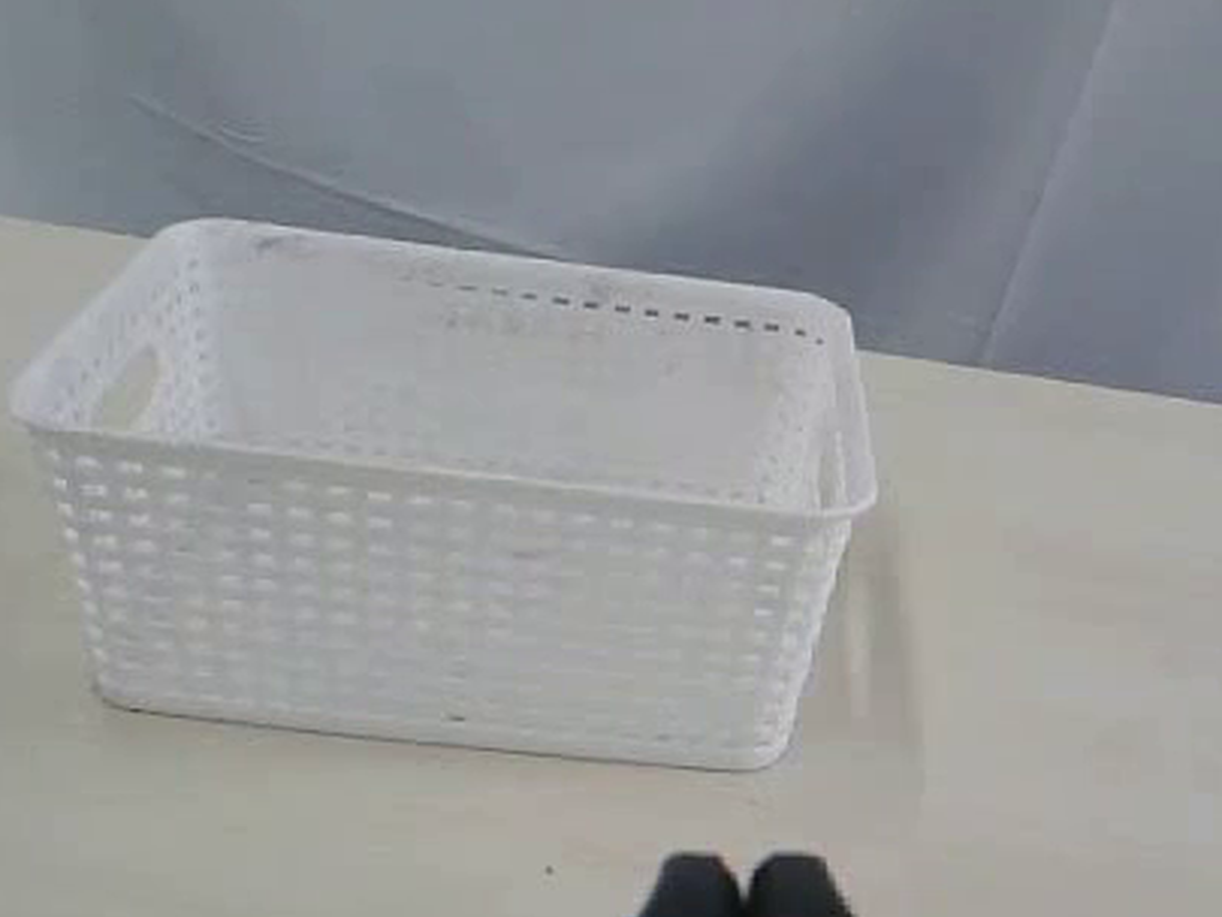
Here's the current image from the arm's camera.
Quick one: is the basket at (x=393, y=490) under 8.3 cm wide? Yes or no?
no
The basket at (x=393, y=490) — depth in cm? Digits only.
36.0
